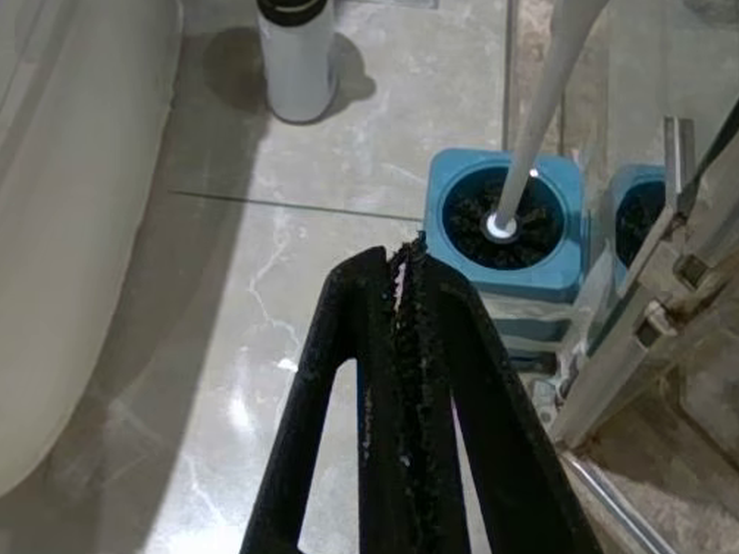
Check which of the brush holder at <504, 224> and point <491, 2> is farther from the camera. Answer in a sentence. It's point <491, 2>.
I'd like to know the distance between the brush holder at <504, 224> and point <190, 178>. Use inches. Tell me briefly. roughly 11.9 inches
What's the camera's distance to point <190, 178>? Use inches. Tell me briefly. Depth: 30.5 inches.
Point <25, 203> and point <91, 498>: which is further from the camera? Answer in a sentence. Point <91, 498> is deeper.
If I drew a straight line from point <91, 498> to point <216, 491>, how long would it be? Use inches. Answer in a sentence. I get 3.6 inches.
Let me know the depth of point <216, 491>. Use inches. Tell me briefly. 26.2 inches or so.
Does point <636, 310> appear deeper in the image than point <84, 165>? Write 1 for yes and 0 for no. 0
